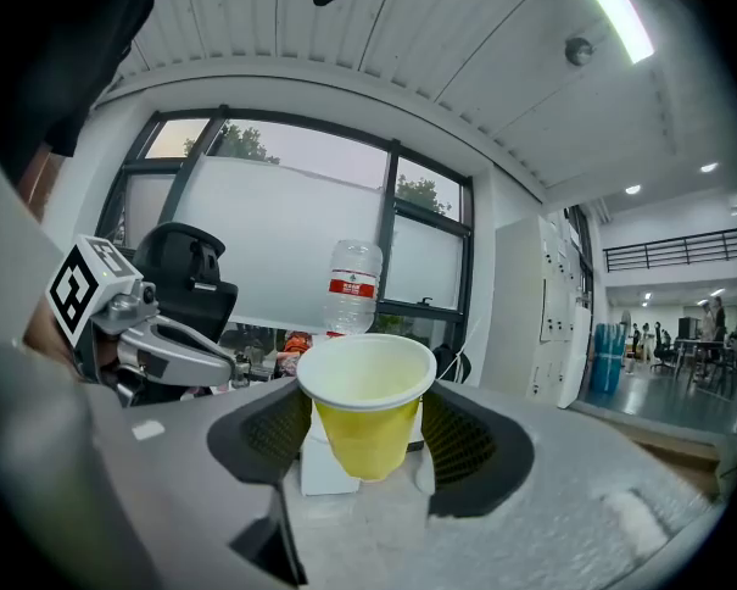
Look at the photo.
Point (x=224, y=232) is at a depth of 106.9 centimeters.
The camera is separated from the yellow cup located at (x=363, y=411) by 6.0 centimeters.
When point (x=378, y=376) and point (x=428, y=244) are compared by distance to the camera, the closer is point (x=378, y=376).
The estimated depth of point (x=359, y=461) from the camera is 8.2 centimeters.
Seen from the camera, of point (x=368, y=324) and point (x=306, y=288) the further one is point (x=306, y=288).
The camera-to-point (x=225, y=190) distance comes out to 106.0 centimeters.
